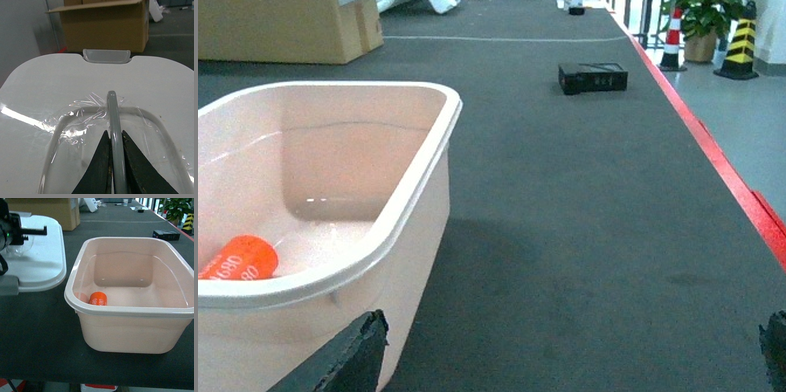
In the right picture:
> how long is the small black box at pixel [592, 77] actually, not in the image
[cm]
Approx. 14.8 centimetres.
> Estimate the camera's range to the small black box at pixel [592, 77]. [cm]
Approx. 97.4 centimetres.
